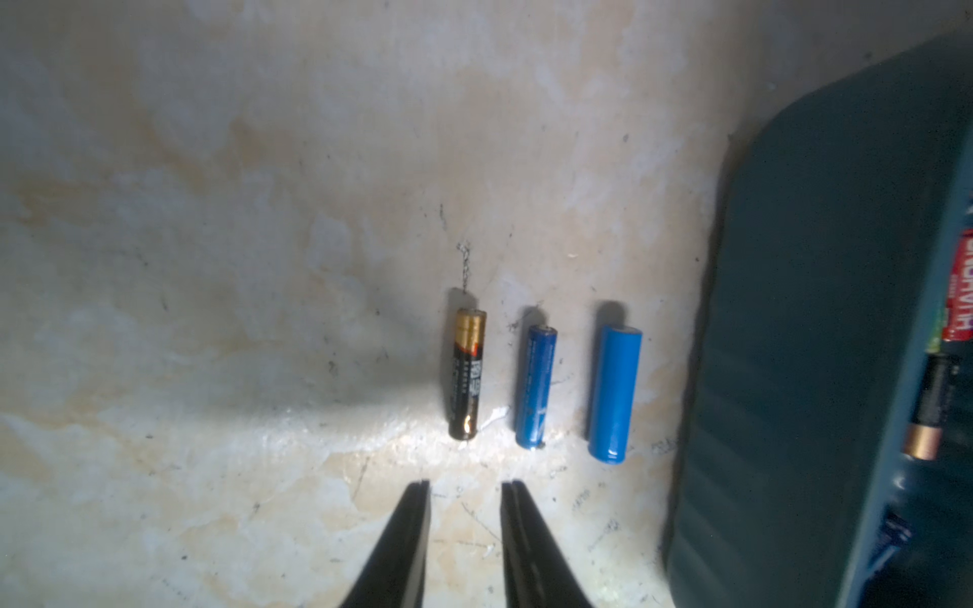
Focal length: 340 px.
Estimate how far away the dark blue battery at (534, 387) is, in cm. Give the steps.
Physical size ≈ 4.3 cm
Edge pixels: (527, 448), (543, 325)
Size in the image = √((543 - 527)² + (448 - 325)²) = 124 px
Depth = focal length × physical size / size in the image = 340 × 4.3 / 124 = 11.8 cm
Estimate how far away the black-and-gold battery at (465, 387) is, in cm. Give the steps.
Physical size ≈ 4.3 cm
Edge pixels: (461, 440), (471, 309)
Size in the image = √((471 - 461)² + (440 - 309)²) = 131 px
Depth = focal length × physical size / size in the image = 340 × 4.3 / 131 = 11.2 cm
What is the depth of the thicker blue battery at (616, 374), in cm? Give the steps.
Physical size ≈ 4.9 cm
Edge pixels: (604, 462), (623, 327)
Size in the image = √((623 - 604)² + (462 - 327)²) = 136 px
Depth = focal length × physical size / size in the image = 340 × 4.9 / 136 = 12.3 cm
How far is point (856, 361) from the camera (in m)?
0.083
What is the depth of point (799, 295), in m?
0.098
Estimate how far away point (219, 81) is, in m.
0.095
